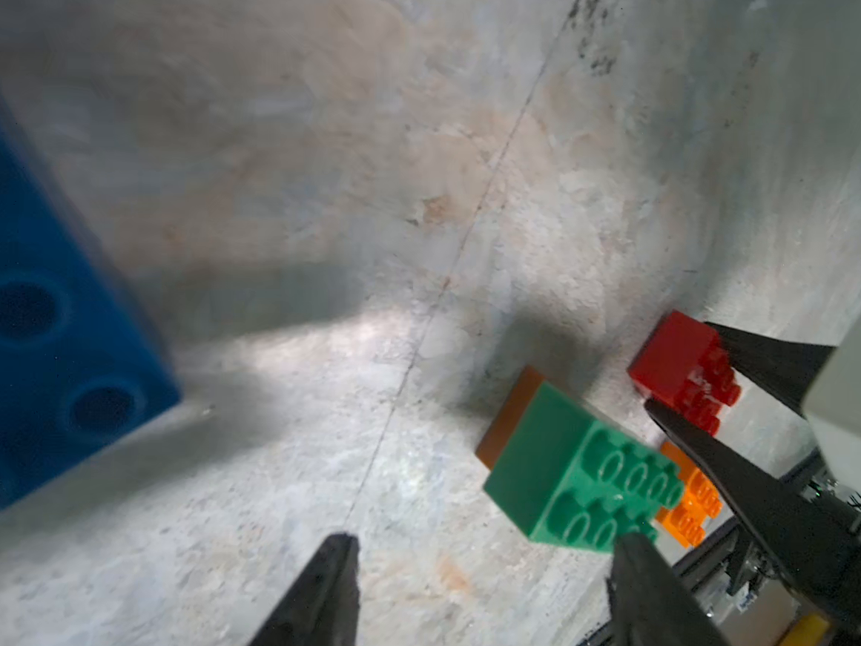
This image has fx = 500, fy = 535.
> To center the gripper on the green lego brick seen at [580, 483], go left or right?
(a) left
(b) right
b
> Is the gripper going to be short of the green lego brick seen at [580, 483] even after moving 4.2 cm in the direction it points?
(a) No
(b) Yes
a
